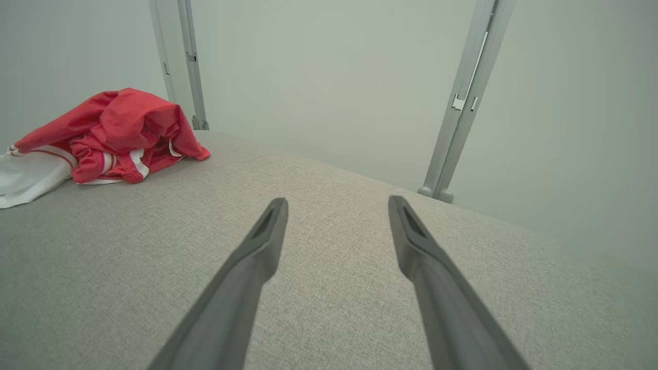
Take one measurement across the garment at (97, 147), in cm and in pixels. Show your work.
True span ≈ 12.4 cm
Edge pixels: (88, 98), (105, 184)
Span in pixels = √((105 - 88)² + (184 - 98)²) = 88 px
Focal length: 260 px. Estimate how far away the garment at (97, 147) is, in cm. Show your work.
Depth = focal length × true span / span in pixels = 260 × 12.4 / 88 = 36.6 cm
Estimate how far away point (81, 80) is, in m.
0.689
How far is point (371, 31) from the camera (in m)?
0.625
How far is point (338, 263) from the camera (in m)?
0.265
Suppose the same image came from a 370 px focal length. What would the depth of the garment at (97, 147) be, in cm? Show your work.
Depth = focal length × true span / span in pixels = 370 × 12.4 / 88 = 52.1 cm
